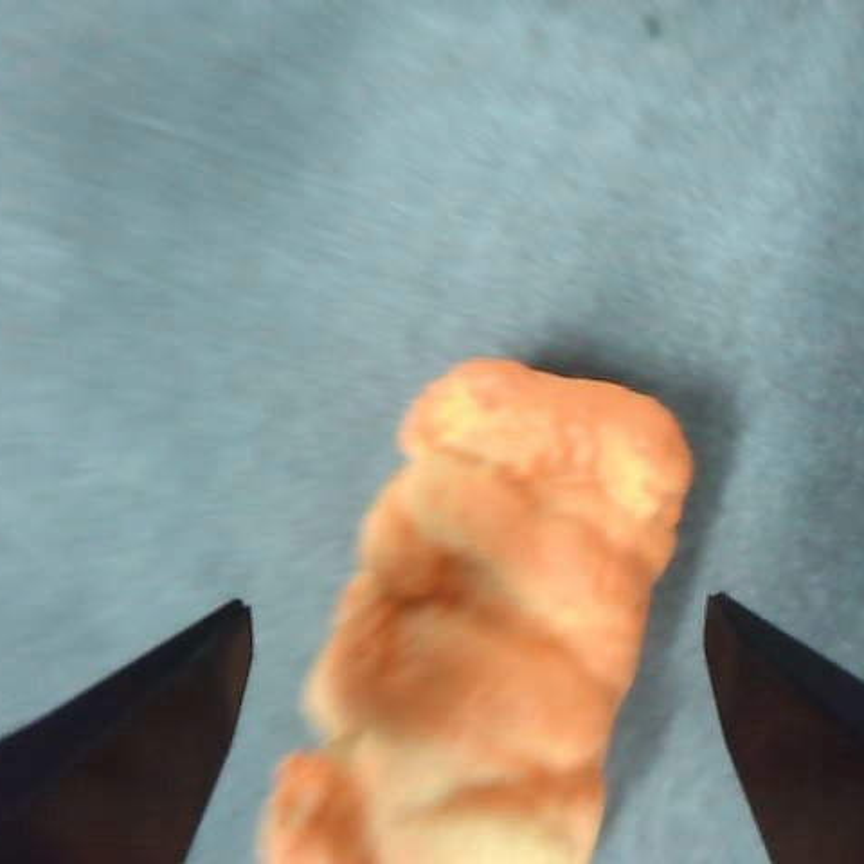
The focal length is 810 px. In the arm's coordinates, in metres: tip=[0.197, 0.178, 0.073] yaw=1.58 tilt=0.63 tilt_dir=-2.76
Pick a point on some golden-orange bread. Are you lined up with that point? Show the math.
Golden-orange bread: pixel (472, 675)
Spot straight below the gripper: (505, 622)
Error right in the image ≈ -0.005 m
Error up in the image ≈ -0.009 m
Image right, in the arm's axes = (cos(yaw), sin(yaw)) = (cos(1.58), sin(1.58)) = (-0.009, 1.000)
Image up, in the arm's axes = (-sin(yaw), cos(yaw)) = (-1.000, -0.009)
Move = error right * image right + error up * image up = -0.005 * (-0.009, 1.000) + (-0.009) * (-1.000, -0.009) = (0.009, -0.005) m
Target = tip + move = (0.197, 0.178) + (0.009, -0.005) = (0.206, 0.173) m
Distance to move = sqrt(0.009^2 + (-0.005)^2) = 0.010 m
Lined up (within 0.02 m)? 0.010 < 0.02, so yes
